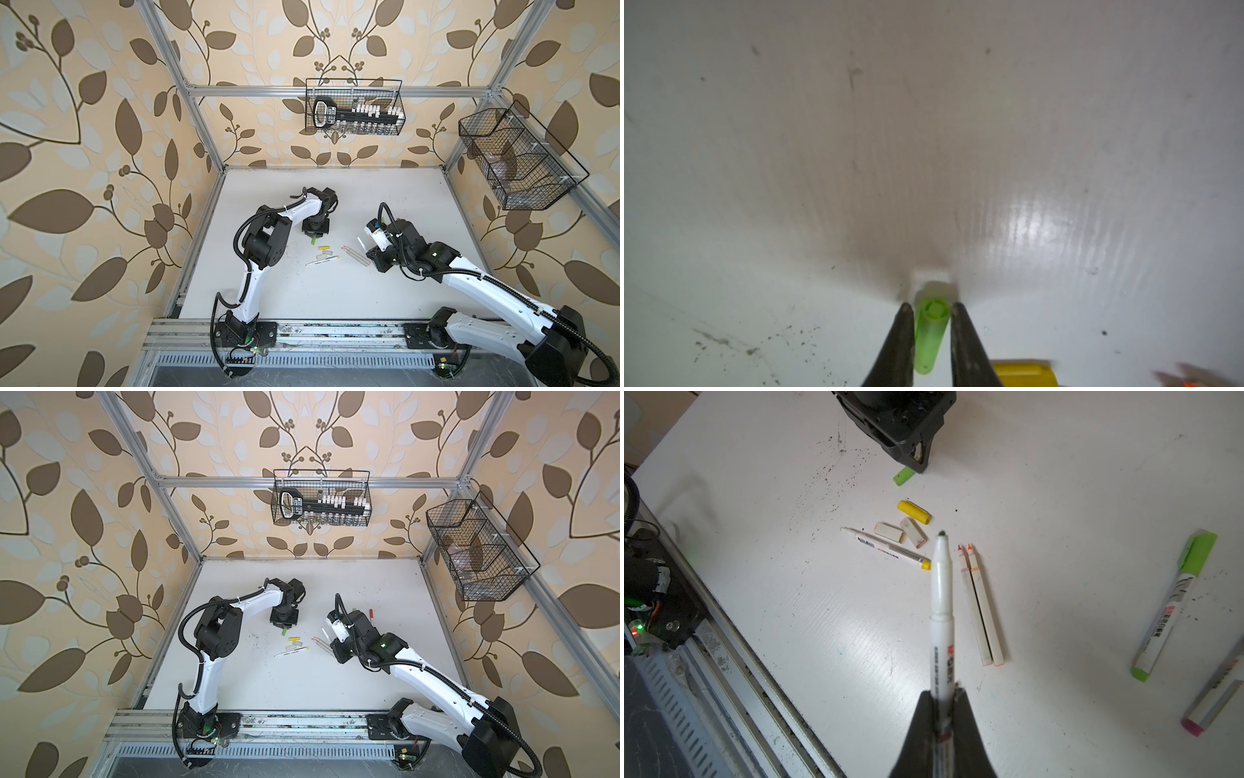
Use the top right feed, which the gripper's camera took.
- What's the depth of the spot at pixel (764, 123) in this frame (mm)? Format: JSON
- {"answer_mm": 70}
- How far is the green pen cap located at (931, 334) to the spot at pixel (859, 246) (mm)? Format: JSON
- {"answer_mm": 51}
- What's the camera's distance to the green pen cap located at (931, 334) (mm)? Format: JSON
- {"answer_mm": 99}
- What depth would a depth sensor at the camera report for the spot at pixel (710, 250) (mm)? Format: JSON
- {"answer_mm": 96}
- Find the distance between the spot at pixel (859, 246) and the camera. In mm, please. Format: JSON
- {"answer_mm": 89}
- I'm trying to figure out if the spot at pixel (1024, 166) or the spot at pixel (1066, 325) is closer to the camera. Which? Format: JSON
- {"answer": "spot at pixel (1024, 166)"}
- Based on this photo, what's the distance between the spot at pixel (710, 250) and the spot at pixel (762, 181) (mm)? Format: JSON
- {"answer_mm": 49}
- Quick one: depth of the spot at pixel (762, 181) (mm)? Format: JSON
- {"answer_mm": 79}
